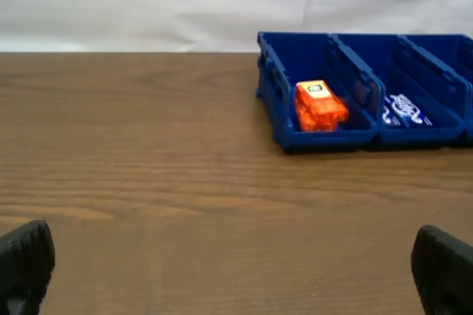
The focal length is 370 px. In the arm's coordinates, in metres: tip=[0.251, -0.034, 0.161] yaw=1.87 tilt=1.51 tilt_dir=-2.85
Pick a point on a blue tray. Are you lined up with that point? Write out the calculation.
Blue tray: at (471, 89)
Going straight down, the gripper lands: below the picture
Error right in the picture ≈ 0.241 m
Error up in the picture ≈ 0.291 m
Picture right, in the arm's axes = (cos(yaw), sin(yaw)) = (cos(1.87), sin(1.87)) = (-0.295, 0.956)
Picture up, in the arm's axes = (-sin(yaw), cos(yaw)) = (-0.956, -0.295)
Move = error right × picture right + error up × picture up = 0.241 × (-0.295, 0.956) + 0.291 × (-0.956, -0.295) = (-0.349, 0.145) m
Goal = tip + move = (0.251, -0.034) + (-0.349, 0.145) = (-0.098, 0.111) m
Length of the move = √((-0.349)² + 0.145²) = 0.378 m
Lined up (within 0.02 m)? 0.378 ≥ 0.02, so no
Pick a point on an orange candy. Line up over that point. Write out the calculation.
Orange candy: at (320, 109)
Going straight down, the gripper lands: below the picture
Error right in the picture ≈ 0.092 m
Error up in the picture ≈ 0.285 m
Picture right, in the arm's axes = (cos(yaw), sin(yaw)) = (cos(1.87), sin(1.87)) = (-0.295, 0.956)
Picture up, in the arm's axes = (-sin(yaw), cos(yaw)) = (-0.956, -0.295)
Move = error right × picture right + error up × picture up = 0.092 × (-0.295, 0.956) + 0.285 × (-0.956, -0.295) = (-0.300, 0.004) m
Goal = tip + move = (0.251, -0.034) + (-0.300, 0.004) = (-0.049, -0.030) m
Length of the move = √((-0.300)² + 0.004²) = 0.300 m
Lined up before the move (within 0.02 m)? 0.300 ≥ 0.02, so no
